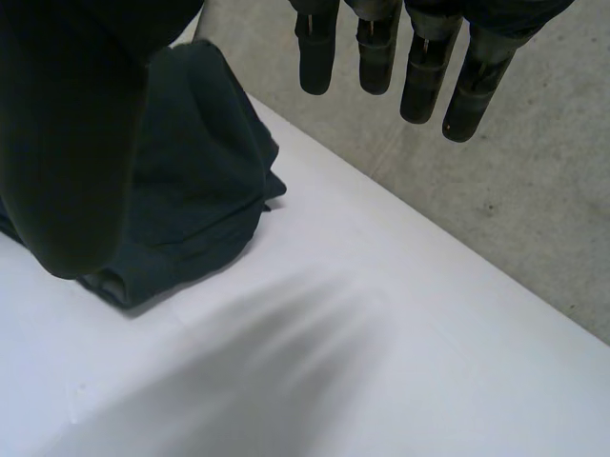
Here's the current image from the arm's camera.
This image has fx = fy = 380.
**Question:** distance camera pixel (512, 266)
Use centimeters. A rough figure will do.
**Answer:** ~62 centimeters

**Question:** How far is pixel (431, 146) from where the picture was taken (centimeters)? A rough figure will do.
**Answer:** ~67 centimeters

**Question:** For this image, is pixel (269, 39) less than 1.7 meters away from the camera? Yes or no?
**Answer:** Yes

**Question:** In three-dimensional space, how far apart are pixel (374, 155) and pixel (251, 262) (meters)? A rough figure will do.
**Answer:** ~0.48 meters

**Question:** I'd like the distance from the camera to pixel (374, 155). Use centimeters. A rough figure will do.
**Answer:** ~73 centimeters

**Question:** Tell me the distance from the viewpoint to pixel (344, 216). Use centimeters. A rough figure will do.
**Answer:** ~50 centimeters

